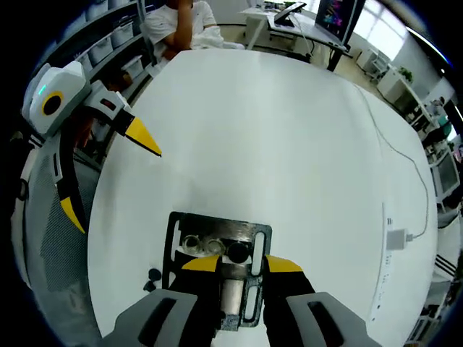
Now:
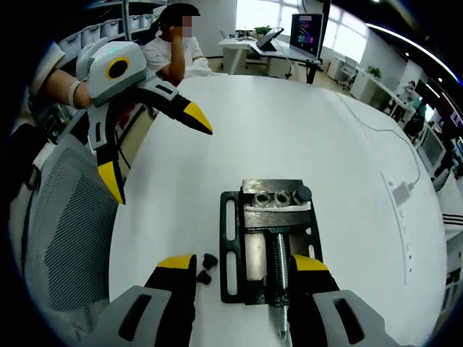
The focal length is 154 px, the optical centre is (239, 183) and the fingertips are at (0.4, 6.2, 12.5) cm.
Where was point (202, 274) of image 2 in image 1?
[148, 284]
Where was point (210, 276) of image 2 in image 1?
[155, 286]
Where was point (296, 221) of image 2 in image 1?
[226, 273]
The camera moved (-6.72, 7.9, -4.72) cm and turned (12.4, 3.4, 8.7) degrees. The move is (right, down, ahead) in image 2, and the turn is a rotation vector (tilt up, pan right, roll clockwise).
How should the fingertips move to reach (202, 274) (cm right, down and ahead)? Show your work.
Match in image 1: (148, 284)
Lens distortion: too large to triangulate
Estimated depth ≈ 15.8 cm
Right of the camera ≈ -4.5 cm
Down from the camera ≈ 11.0 cm
From the fingertips = (right, down, depth) - fingertips = (-4.5, 11.0, 15.8) - (0.4, 6.2, 12.5) = (-4.9, 4.8, 3.3) cm
Is that point where the fingertips would close? no
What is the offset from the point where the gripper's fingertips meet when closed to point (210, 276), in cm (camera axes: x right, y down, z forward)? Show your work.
Match in image 1: (155, 286)
Lens distortion: too large to triangulate
Estimated depth ≈ 16.3 cm
Right of the camera ≈ -3.7 cm
Down from the camera ≈ 11.5 cm
From the fingertips = (right, down, depth) - fingertips = (-3.7, 11.5, 16.3) - (0.4, 6.2, 12.5) = (-4.1, 5.3, 3.8) cm
Is that point where the fingertips would close? no
